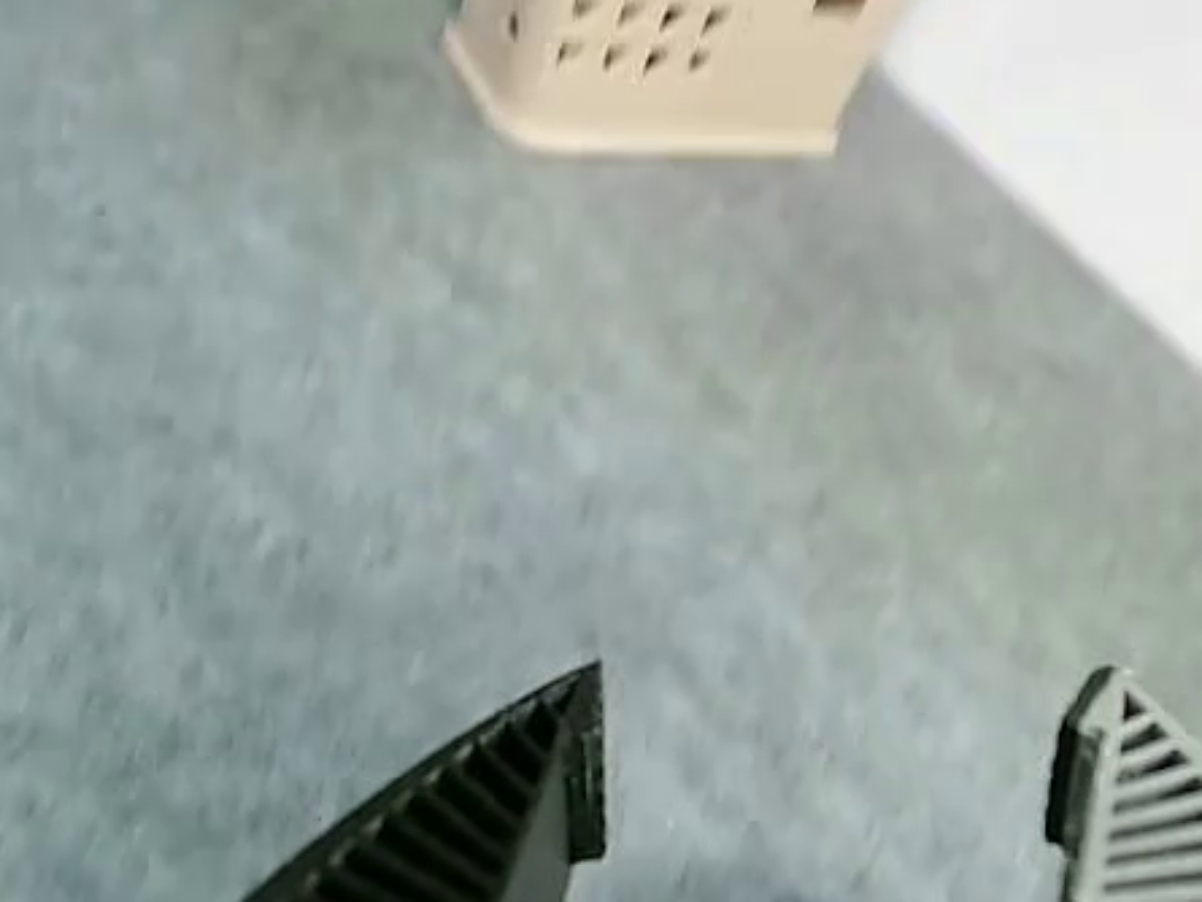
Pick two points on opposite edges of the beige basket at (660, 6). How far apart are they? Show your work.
Physical size ≈ 14.8 cm
Edge pixels: (460, 13), (895, 13)
Size in the image = 895 - 460 = 435 px
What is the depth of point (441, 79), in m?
0.403
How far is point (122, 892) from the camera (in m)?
0.207
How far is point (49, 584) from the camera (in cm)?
23.8
